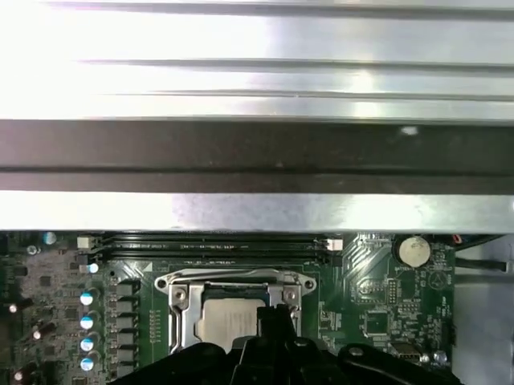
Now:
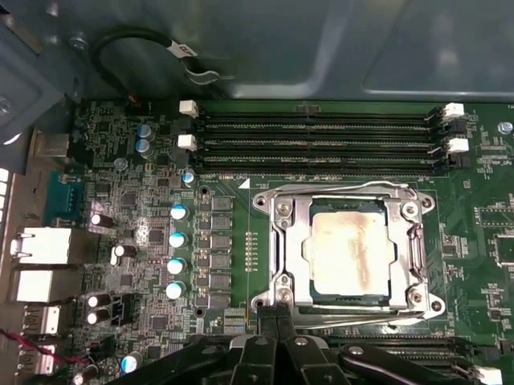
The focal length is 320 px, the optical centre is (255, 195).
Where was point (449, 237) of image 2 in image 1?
[326, 313]
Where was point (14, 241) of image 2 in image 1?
out of view
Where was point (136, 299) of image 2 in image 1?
[60, 365]
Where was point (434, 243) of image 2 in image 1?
[312, 318]
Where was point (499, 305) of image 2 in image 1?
hidden
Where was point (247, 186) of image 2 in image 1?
[150, 269]
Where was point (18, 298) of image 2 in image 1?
out of view
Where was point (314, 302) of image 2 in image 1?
hidden
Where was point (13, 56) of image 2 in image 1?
out of view
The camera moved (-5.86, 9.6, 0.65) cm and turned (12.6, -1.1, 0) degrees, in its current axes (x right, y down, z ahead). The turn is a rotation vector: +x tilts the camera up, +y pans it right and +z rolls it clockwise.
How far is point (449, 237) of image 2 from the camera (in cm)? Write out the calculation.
Match in image 1: (326, 313)
Lens distortion: small
With the camera's turn undone = (326, 313) rotated by (-12.6, 1.1, 0) degrees = (341, 402)
Parallax in y = 402 - 237 = 165 px
Pixels from centre = 402 - 195 = 207 px
Depth = (focal length * move down - pixels from centre * move ahead) / parallax = (320 * 9.6 - 207 * 0.65) / 165 = (3072 - 134.55) / 165 = 2937.45 / 165 = 17.8 cm
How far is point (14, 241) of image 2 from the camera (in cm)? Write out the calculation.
Match in image 1: out of view, so can't triangulate
Estimated depth ~ 14.5 cm
